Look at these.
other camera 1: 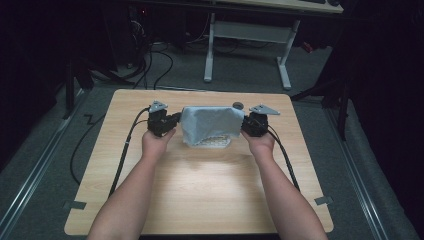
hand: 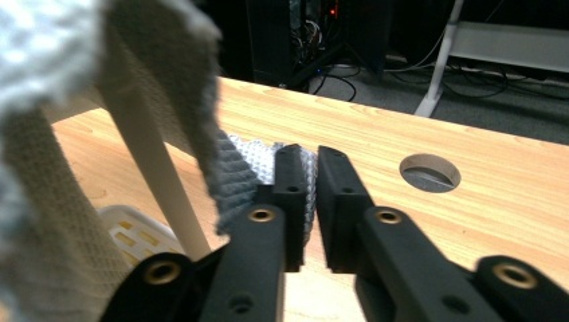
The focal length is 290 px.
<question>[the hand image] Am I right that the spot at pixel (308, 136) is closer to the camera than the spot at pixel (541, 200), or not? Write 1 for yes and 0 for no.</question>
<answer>0</answer>
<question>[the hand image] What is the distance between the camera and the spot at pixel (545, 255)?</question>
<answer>It's about 0.191 m away.</answer>
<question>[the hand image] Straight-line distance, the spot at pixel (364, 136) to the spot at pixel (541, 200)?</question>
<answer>Roughly 0.151 m.</answer>
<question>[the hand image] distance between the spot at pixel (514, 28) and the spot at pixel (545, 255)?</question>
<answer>1.307 m</answer>
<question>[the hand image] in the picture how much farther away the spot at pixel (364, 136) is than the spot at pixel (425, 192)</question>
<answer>Close to 0.064 m.</answer>
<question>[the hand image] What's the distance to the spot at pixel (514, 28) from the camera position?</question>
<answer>I'd estimate 1.119 m.</answer>
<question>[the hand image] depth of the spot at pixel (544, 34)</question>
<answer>The camera is 1.078 m from the spot at pixel (544, 34).</answer>
